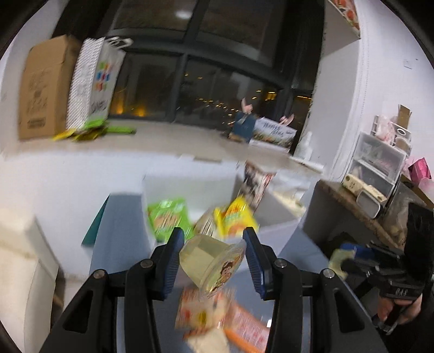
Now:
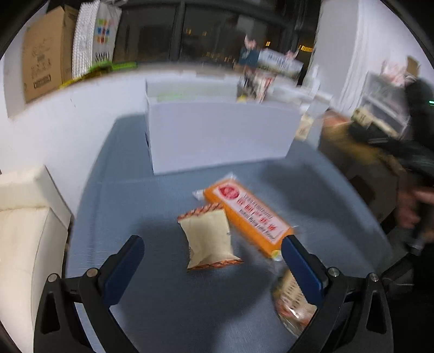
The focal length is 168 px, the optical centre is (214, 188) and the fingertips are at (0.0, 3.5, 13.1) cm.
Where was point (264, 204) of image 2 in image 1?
[256, 319]
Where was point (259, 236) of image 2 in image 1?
[250, 349]
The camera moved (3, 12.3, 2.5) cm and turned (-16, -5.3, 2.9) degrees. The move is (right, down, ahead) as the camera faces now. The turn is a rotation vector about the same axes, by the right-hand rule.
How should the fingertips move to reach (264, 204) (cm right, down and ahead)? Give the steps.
Match in image 1: (256, 319)
Lens distortion: too large to triangulate
Depth ≈ 22.0 cm
Right of the camera ≈ 6.9 cm
Down from the camera ≈ 2.3 cm
From the fingertips = (right, down, depth) - fingertips = (6.9, 2.3, 22.0) - (0.0, 3.5, 13.1) = (6.9, -1.2, 8.9) cm
Is that point where the fingertips would close? no
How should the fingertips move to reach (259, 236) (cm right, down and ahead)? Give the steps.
Match in image 1: (250, 349)
Lens distortion: too large to triangulate
Depth ≈ 18.3 cm
Right of the camera ≈ 5.2 cm
Down from the camera ≈ 5.6 cm
From the fingertips = (right, down, depth) - fingertips = (5.2, 5.6, 18.3) - (0.0, 3.5, 13.1) = (5.2, 2.1, 5.2) cm
Is that point where the fingertips would close? no
